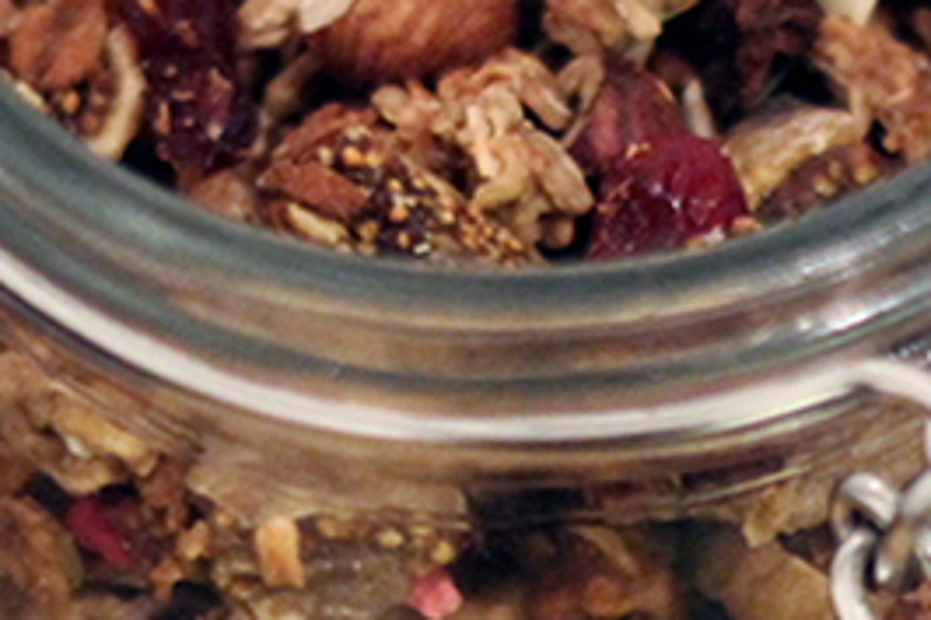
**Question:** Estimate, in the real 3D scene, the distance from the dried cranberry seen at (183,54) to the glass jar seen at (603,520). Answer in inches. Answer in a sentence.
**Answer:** The dried cranberry seen at (183,54) and the glass jar seen at (603,520) sit about 1.8 in from each other.

